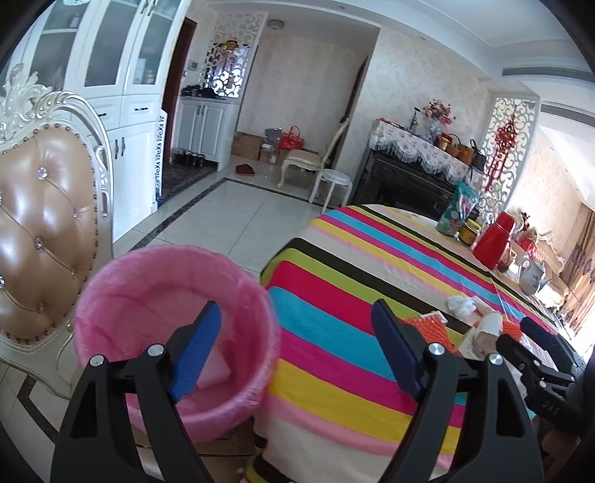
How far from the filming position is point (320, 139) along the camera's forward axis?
3.717m

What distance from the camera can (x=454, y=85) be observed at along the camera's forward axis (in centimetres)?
184.6

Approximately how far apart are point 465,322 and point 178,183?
2.702 metres

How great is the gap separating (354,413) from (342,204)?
8.496ft

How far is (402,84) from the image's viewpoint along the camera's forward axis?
2.015 meters

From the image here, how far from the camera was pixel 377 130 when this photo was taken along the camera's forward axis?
81.23 inches

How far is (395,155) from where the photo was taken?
7.094 feet

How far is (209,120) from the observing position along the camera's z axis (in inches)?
99.32

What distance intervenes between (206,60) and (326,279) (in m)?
3.560

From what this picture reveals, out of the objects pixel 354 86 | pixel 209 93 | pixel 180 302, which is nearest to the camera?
pixel 180 302

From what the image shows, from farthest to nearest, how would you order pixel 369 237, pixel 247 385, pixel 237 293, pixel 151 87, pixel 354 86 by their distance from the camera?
pixel 354 86
pixel 151 87
pixel 369 237
pixel 237 293
pixel 247 385

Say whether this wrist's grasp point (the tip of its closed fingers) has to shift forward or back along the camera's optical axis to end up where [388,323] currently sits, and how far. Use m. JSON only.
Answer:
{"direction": "back", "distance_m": 0.037}

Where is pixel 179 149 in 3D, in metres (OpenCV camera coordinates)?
(-1.647, -1.339, 2.742)

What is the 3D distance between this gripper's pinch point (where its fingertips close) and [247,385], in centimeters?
11.7

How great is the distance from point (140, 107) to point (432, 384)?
173.6 cm

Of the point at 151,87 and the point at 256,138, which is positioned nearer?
the point at 151,87

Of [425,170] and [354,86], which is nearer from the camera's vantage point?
[425,170]

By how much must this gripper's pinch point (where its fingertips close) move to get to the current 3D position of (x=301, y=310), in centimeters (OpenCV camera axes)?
(0.7, 5.9, 19.2)

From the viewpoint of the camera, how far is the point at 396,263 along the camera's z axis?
1.666ft

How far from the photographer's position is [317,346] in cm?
27.5

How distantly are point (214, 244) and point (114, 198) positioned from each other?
0.819 metres

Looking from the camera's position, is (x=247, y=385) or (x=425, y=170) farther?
(x=425, y=170)

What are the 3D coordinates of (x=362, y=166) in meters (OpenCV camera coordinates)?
(0.761, -0.900, 2.461)

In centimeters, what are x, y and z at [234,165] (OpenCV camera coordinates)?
(-93.9, -118.6, 322.2)

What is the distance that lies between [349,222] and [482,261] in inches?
24.88

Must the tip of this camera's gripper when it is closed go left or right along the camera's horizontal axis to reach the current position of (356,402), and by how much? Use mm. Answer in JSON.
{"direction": "right", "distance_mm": 70}

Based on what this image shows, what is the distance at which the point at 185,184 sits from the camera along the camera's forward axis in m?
2.312
